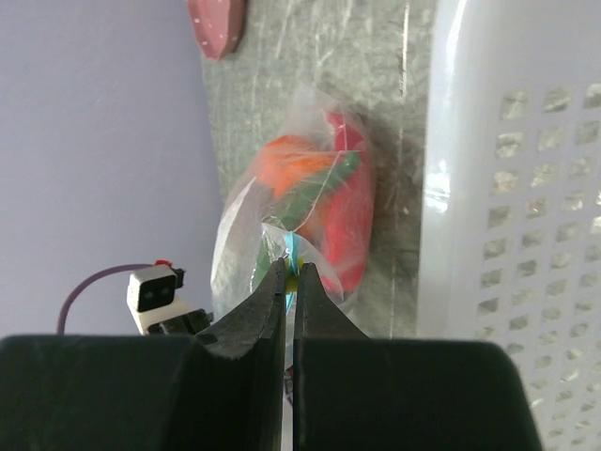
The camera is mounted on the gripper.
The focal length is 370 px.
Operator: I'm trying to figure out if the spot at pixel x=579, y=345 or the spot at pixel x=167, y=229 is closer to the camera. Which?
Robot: the spot at pixel x=579, y=345
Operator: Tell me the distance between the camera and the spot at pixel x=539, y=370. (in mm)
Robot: 137mm
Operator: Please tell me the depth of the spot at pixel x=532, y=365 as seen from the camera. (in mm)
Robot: 135mm
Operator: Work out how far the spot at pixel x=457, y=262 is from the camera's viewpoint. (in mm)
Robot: 109mm
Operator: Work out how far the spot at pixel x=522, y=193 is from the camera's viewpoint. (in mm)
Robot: 102mm
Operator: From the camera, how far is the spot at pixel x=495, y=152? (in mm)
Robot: 93mm
